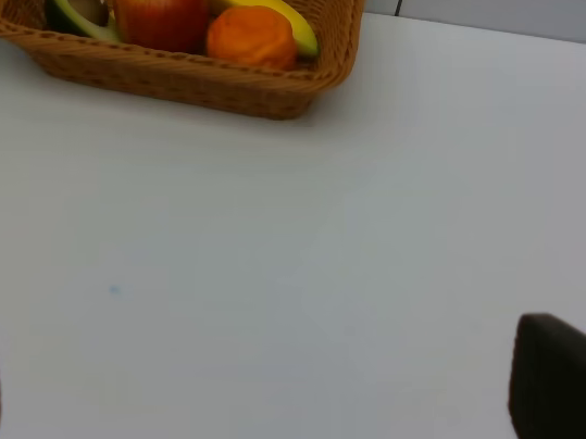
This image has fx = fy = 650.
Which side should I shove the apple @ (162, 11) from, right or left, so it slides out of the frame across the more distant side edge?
left
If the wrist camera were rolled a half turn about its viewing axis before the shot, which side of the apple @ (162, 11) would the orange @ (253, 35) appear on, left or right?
left
